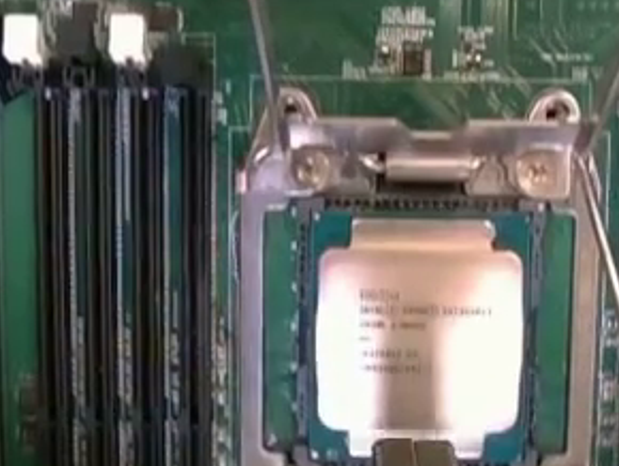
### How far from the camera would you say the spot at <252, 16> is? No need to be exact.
7 inches

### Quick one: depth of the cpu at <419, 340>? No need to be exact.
7 inches

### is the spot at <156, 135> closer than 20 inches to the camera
yes

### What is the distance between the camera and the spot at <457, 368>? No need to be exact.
7 inches

